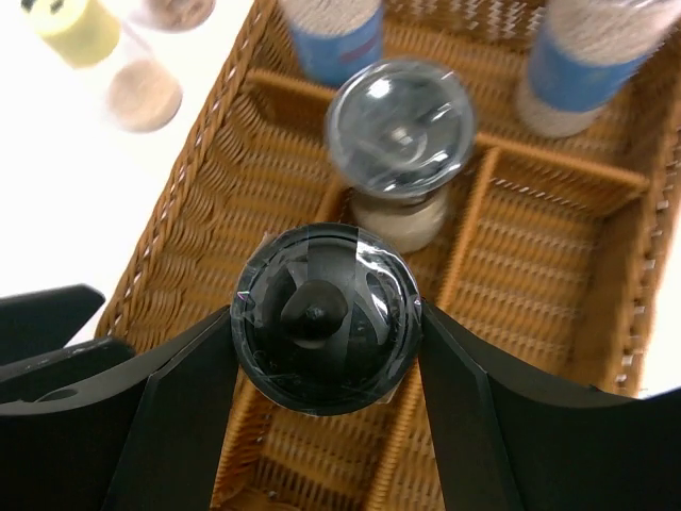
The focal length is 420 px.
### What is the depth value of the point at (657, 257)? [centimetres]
About 22.3 cm from the camera.

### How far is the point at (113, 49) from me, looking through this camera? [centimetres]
It's 28.3 cm away.

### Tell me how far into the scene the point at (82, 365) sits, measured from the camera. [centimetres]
Somewhere near 14.9 cm.

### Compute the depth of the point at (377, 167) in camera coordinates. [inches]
About 6.8 in.

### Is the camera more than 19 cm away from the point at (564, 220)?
Yep

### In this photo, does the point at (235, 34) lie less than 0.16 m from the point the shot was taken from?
Nope

